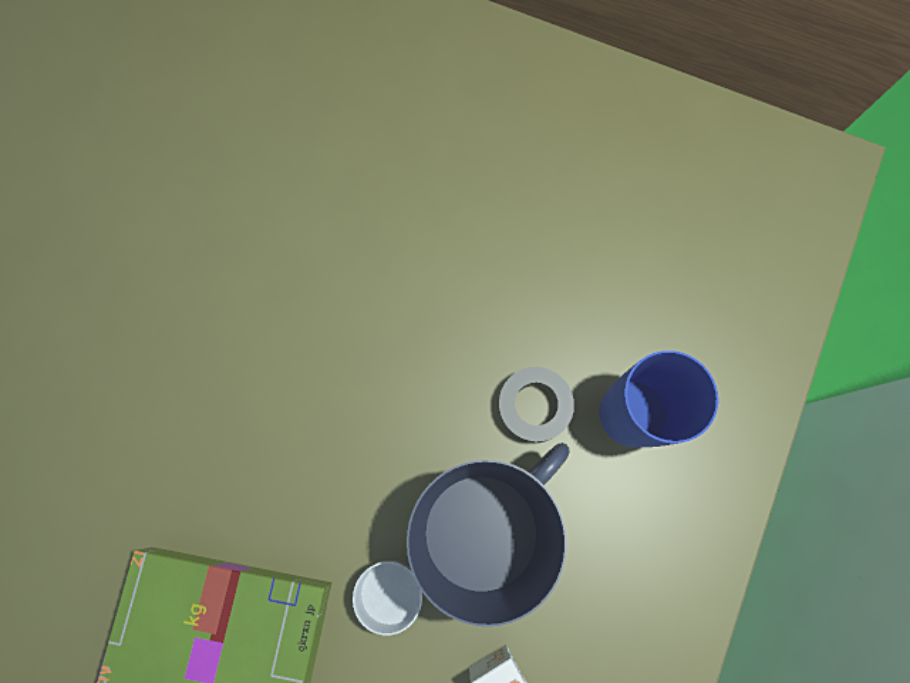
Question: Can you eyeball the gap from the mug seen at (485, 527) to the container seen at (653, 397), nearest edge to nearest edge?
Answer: about 3.8 centimetres

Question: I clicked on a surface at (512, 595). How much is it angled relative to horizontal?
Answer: about 83 deg

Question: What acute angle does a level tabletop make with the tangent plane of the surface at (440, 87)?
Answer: about 0 deg

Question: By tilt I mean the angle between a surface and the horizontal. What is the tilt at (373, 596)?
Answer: about 0 deg

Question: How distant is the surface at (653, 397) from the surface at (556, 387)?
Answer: about 7.8 centimetres

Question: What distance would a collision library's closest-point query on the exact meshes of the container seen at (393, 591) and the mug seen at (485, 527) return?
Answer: about 0.9 centimetres

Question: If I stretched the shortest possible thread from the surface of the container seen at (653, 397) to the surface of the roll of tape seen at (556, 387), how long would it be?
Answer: about 2.1 centimetres

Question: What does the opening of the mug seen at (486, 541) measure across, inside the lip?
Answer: about 9.3 centimetres

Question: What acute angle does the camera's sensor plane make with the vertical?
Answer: about 77 deg

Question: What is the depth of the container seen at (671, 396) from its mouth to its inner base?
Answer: about 9.0 centimetres

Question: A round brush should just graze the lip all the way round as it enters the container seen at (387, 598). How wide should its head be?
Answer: about 4.5 centimetres

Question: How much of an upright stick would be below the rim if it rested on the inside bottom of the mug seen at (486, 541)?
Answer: about 8.6 centimetres

